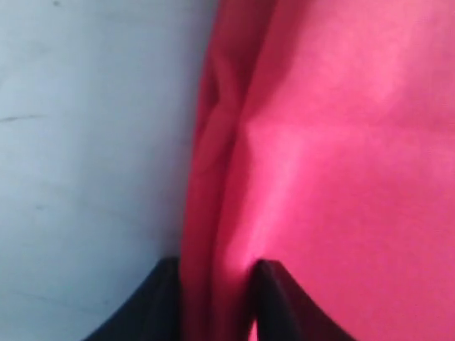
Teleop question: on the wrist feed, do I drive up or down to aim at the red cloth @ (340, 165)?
up
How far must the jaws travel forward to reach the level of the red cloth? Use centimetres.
1.8 cm
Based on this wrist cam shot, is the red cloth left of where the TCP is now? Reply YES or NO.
NO
